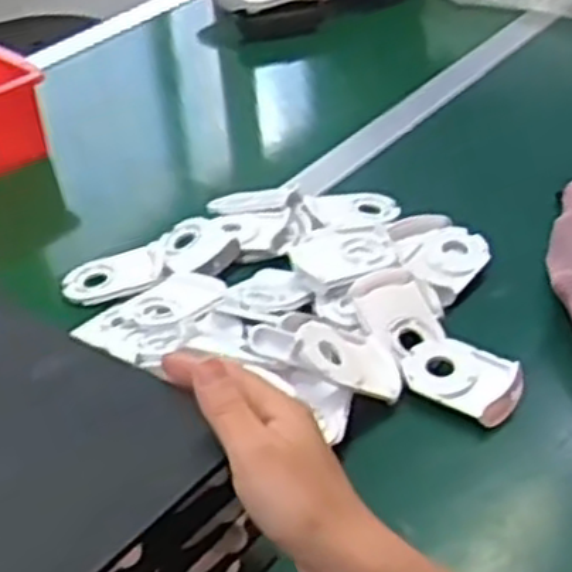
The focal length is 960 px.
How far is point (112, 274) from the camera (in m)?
0.79
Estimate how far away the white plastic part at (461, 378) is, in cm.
69.6
